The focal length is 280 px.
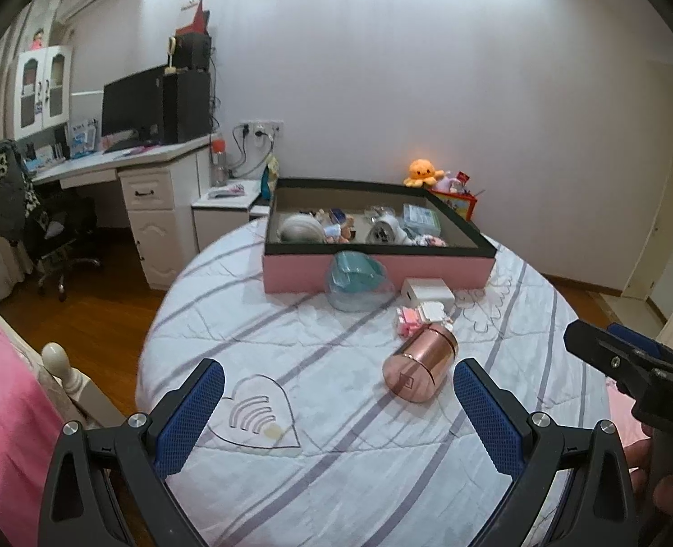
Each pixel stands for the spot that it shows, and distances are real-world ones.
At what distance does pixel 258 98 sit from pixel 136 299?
4.097 feet

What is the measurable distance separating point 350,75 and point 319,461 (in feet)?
4.973

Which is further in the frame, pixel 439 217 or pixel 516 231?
pixel 516 231

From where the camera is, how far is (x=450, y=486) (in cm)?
13.3

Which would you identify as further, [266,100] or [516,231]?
[516,231]

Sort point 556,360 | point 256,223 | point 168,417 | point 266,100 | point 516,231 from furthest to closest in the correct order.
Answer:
point 516,231, point 266,100, point 256,223, point 556,360, point 168,417

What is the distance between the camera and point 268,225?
297 millimetres

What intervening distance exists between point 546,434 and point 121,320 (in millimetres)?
1525

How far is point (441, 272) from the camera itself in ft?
1.013

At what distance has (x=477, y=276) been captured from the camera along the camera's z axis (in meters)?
0.323

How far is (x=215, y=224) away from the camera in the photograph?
4.042 ft

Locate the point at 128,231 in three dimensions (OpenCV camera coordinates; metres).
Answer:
(-1.594, -0.333, 1.677)

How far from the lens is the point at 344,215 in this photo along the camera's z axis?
0.429m

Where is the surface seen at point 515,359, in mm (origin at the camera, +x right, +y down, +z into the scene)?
(185, 87, 234)

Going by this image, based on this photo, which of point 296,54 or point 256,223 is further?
point 296,54

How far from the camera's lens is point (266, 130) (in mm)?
1326

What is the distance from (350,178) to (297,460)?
147.9 centimetres

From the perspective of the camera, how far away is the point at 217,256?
0.331 meters

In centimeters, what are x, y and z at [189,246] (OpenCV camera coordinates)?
(-71.8, -13.5, 121.8)

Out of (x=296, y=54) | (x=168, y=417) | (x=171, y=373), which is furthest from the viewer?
(x=296, y=54)

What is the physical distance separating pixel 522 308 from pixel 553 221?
5.975 feet

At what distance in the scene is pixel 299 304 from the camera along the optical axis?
0.905 feet

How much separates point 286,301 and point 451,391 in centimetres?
17.8
